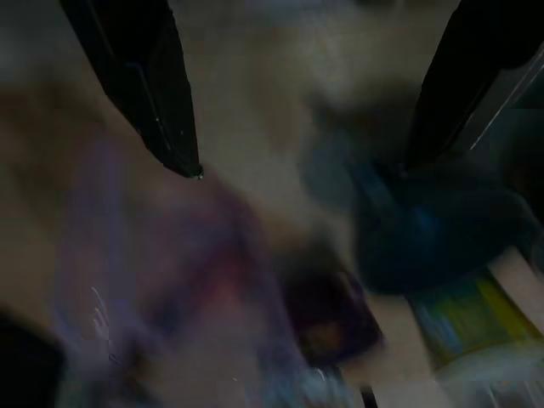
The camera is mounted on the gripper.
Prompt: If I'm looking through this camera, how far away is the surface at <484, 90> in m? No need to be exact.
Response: Approx. 0.07 m.

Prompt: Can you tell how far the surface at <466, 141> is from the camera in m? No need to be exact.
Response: Approx. 0.08 m.

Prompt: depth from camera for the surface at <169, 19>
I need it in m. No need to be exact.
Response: Approx. 0.07 m.

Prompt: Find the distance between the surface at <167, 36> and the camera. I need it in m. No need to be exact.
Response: Approx. 0.07 m.

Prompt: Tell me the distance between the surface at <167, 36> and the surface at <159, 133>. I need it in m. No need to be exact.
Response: Approx. 0.02 m.

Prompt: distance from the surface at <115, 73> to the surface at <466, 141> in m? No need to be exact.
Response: Approx. 0.08 m.

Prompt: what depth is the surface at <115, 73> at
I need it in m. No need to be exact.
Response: Approx. 0.06 m.

